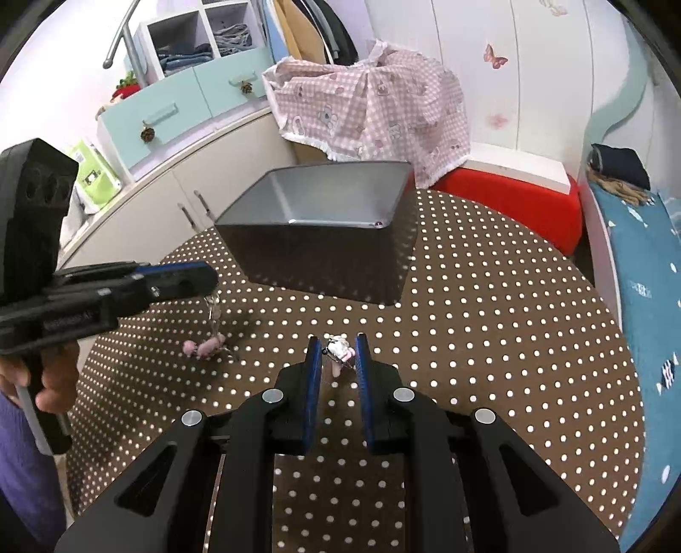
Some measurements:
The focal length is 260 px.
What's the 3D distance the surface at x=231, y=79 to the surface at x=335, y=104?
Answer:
About 474 millimeters
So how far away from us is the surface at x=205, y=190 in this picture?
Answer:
About 786 millimeters
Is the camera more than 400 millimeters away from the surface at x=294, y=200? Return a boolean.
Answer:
False
